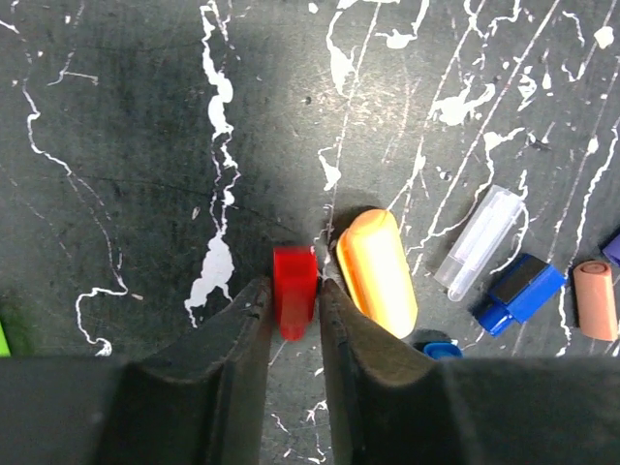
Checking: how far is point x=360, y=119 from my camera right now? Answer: 0.138 m
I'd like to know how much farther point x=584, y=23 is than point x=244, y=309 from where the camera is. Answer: 0.032 m
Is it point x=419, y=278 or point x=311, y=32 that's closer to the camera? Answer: Point x=311, y=32
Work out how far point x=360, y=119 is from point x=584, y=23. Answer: 0.081 m
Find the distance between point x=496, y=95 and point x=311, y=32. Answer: 0.066 m
